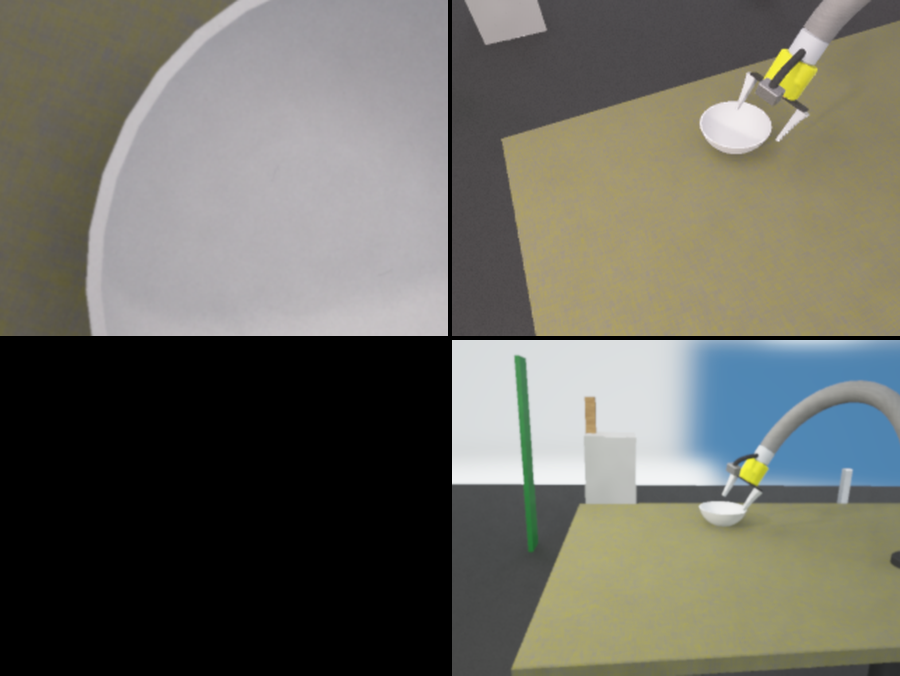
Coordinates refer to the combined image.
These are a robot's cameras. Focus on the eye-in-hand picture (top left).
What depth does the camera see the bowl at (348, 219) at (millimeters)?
184 millimeters.
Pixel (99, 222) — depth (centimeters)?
11.7 centimeters.
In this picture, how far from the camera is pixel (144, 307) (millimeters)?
146 millimeters.
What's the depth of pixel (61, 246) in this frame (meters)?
0.162 meters.
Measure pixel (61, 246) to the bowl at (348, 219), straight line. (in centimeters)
8.9 centimeters.
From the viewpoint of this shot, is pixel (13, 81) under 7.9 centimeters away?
No.
